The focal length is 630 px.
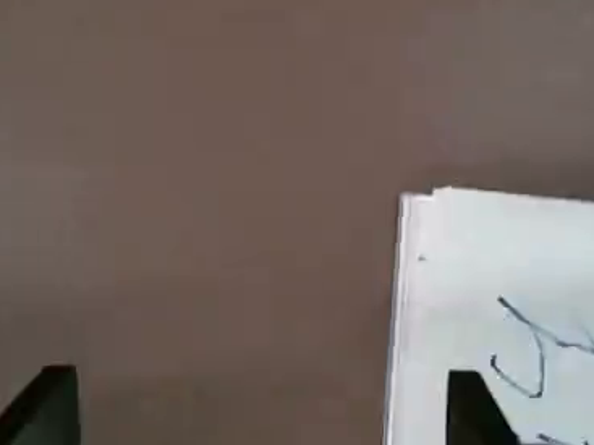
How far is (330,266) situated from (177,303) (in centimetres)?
8.5

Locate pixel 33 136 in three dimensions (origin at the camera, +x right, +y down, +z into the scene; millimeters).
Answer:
(-144, -47, 339)

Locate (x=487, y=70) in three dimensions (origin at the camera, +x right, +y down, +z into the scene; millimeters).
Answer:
(101, -80, 326)

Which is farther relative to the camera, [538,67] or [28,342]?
[28,342]

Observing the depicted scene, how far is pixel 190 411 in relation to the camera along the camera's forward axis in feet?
1.131

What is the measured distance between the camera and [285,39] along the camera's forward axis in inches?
12.98

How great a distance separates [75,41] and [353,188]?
17.1cm

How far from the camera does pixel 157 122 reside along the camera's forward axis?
33.6 centimetres

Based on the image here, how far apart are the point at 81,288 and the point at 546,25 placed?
0.285m

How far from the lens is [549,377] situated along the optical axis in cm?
32.7

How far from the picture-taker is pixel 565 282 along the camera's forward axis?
323 millimetres

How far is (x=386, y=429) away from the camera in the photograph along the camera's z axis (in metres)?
0.339

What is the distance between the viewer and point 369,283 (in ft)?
1.101

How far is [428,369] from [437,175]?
0.332ft

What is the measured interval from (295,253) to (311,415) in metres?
0.086

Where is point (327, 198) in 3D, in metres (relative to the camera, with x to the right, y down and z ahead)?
(0.016, -0.013, 0.334)

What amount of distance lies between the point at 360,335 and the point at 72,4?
23.7 cm

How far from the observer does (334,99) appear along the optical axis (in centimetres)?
33.1

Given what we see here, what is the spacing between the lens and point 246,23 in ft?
1.083
